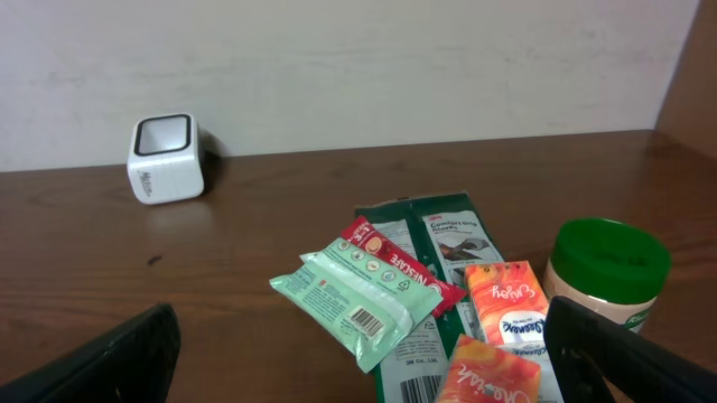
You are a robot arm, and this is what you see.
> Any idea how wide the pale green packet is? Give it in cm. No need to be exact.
7
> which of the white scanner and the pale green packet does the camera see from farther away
white scanner
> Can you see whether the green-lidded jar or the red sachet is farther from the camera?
red sachet
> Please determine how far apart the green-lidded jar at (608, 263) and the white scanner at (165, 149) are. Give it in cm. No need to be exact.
50
